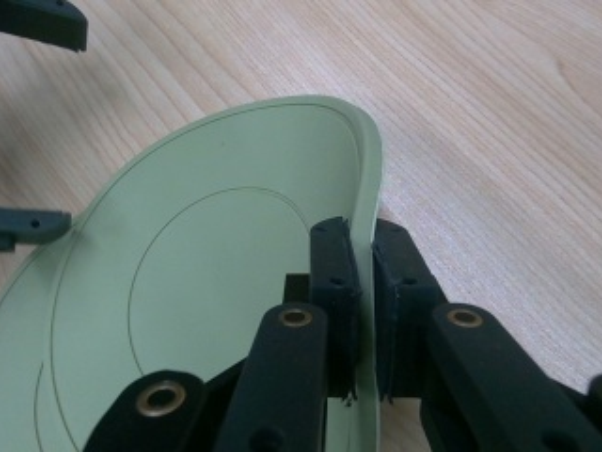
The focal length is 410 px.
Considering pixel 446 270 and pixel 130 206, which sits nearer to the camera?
pixel 446 270

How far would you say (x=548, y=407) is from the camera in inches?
1.97

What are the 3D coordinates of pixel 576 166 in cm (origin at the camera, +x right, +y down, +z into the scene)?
(10.4, -2.2, 14.8)

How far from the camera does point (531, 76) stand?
16.3 cm

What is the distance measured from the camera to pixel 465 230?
0.152m

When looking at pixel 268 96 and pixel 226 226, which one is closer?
pixel 226 226

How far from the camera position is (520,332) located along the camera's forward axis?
0.137 metres

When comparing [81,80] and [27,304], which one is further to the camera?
[81,80]

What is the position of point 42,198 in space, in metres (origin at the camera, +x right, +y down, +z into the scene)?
(-0.129, -0.014, 0.209)

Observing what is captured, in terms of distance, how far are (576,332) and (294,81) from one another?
152 mm

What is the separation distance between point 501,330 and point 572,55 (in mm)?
150

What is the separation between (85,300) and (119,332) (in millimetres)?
24

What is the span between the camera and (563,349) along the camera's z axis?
0.435 feet

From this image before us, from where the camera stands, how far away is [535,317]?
137mm

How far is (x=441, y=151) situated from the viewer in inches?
6.43

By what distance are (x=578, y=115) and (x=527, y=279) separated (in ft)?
0.225

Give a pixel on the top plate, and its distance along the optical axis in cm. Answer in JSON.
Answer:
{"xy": [204, 283], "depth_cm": 15.1}

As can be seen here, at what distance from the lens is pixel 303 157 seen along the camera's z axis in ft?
0.523
